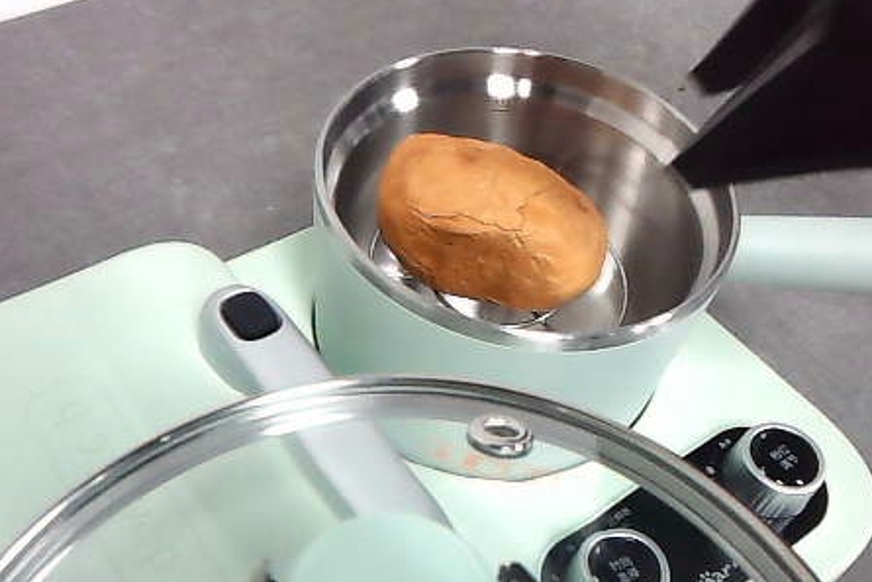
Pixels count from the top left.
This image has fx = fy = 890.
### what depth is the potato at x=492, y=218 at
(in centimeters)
32.8

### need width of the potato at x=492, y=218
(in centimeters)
6.1

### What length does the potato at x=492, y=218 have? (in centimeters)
9.3

